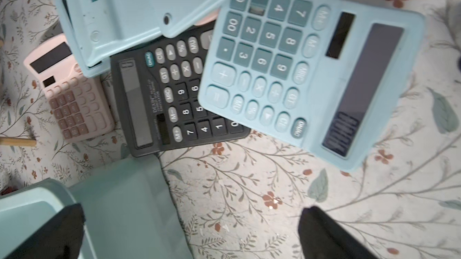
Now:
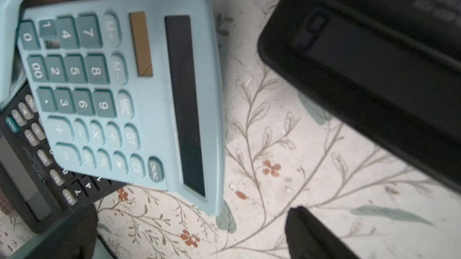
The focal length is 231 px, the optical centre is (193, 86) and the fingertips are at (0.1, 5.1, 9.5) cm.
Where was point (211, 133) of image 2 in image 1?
[382, 110]
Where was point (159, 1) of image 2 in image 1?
[376, 12]
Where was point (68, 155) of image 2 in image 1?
[218, 96]
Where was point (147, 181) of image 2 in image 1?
[285, 136]
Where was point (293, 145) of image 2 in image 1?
[411, 142]
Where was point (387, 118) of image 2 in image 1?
out of view
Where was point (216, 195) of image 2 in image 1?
[360, 157]
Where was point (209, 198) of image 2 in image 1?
[350, 158]
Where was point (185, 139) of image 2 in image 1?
[344, 111]
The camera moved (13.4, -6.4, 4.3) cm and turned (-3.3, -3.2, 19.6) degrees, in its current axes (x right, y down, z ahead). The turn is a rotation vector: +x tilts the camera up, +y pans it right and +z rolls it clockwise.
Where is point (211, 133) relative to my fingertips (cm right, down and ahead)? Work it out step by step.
In image 1: (382, 110)
Lens distortion: small
Without the rotation = (382, 110) rotated by (3.3, 3.2, -19.6) degrees = (400, 27)
Disparity in x = 400 − 211 = 189 px
Pixels from centre = 400 − 193 = 207 px
Depth = (focal length × move right − pixels from centre × move ahead) / disparity = (231 × 13.4 − 207 × 4.3) / 189 = (3095.4 − 890.1) / 189 = 2205.3 / 189 = 11.7 cm
Right of the camera ≈ 0.9 cm
Down from the camera ≈ 2.2 cm
From the fingertips = (right, down, depth) − fingertips = (0.9, 2.2, 11.7) − (0.1, 5.1, 9.5) = (0.8, -2.9, 2.2) cm
Is that point where the fingertips would close? no
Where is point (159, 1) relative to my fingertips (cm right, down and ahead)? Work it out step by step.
In image 1: (376, 12)
Lens distortion: small
Without the rotation = (376, 12) rotated by (3.3, 3.2, -19.6) degrees = (362, -71)
Disparity in x = 362 − 159 = 203 px
Pixels from centre = 362 − 193 = 169 px
Depth = (focal length × move right − pixels from centre × move ahead) / disparity = (231 × 13.4 − 169 × 4.3) / 203 = (3095.4 − 726.7) / 203 = 2368.7 / 203 = 11.7 cm
Right of the camera ≈ -1.7 cm
Down from the camera ≈ -4.0 cm
From the fingertips = (right, down, depth) − fingertips = (-1.7, -4.0, 11.7) − (0.1, 5.1, 9.5) = (-1.8, -9.1, 2.2) cm
Is that point where the fingertips would close? no
